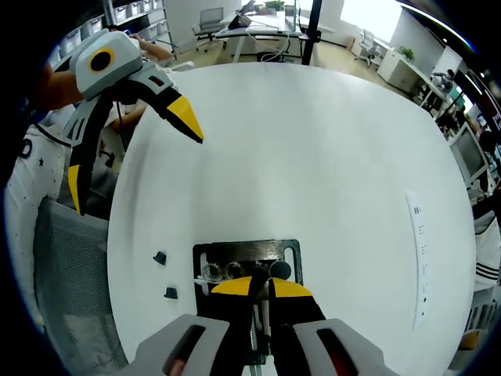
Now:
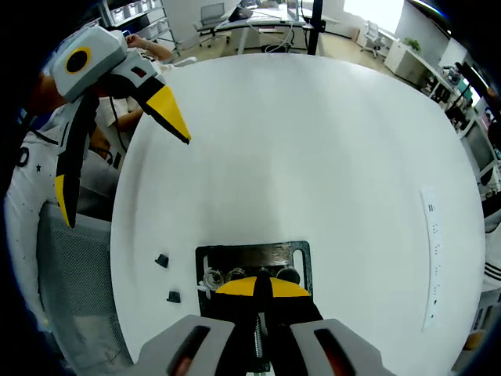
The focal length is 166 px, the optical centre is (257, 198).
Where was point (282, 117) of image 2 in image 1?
[275, 125]
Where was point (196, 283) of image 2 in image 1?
[193, 279]
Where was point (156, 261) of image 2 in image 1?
[154, 258]
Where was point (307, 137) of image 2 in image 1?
[298, 144]
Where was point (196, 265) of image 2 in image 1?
[193, 261]
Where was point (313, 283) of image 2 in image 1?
[303, 279]
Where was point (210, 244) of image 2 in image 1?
[207, 241]
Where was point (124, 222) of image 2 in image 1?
[122, 220]
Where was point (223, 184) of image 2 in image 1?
[220, 186]
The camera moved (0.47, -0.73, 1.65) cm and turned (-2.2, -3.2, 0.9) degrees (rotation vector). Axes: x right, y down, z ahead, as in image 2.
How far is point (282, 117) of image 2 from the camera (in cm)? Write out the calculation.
In image 1: (275, 125)
Lens distortion: too large to triangulate
Depth by eye: about 25.5 cm
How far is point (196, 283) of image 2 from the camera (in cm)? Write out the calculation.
In image 1: (193, 279)
Lens distortion: too large to triangulate
Depth by eye: about 18.2 cm
